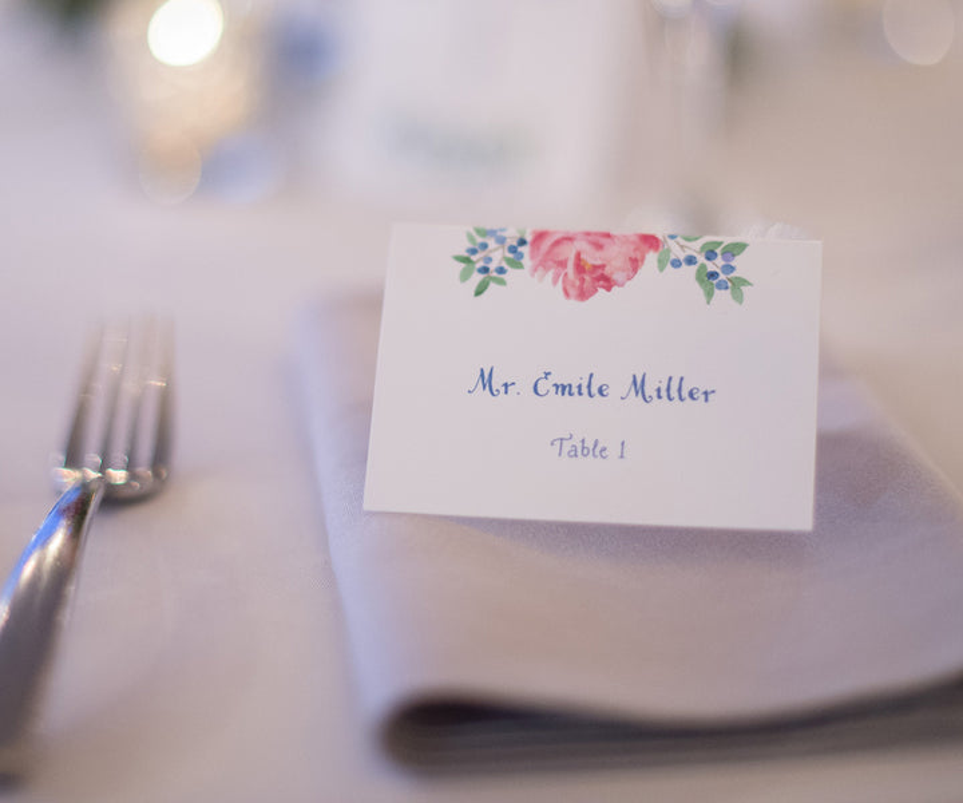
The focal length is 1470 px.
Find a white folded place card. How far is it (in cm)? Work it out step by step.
Position in the image: (597, 378)
Endpoints: (380, 374), (813, 382)
Apparent size = sqrt((813 - 380)^2 + (382 - 374)^2) = 433 px
True size: about 8.0 cm
Depth = focal length * true size / apparent size = 1470 * 8.0 / 433 = 27.2 cm
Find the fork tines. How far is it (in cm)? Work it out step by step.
Position in the image: (123, 410)
Endpoints: (107, 494), (141, 319)
Apparent size = sqrt((141 - 107)^2 + (494 - 319)^2) = 178 px
True size: about 3.9 cm
Depth = focal length * true size / apparent size = 1470 * 3.9 / 178 = 32.2 cm
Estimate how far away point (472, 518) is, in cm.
27.4
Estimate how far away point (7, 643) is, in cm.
24.2
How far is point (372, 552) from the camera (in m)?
0.264
